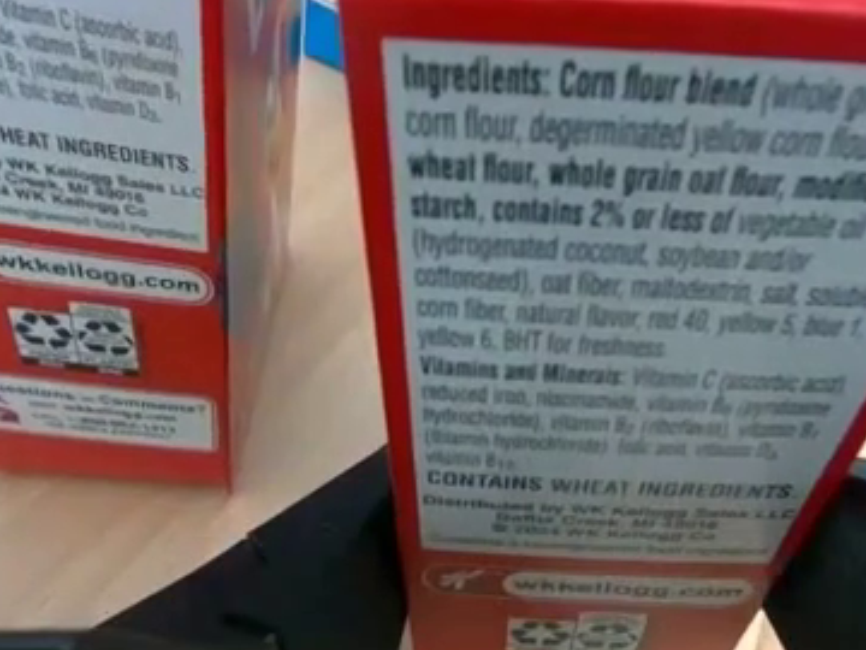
Operator: Should you shift left or right to be lined up with the box located at (46,42)?
[A] right
[B] left
Robot: B
Operator: Which direction, up or down in its own view, must the hand go to point right at the box located at (46,42)?
[A] up
[B] down
Robot: A
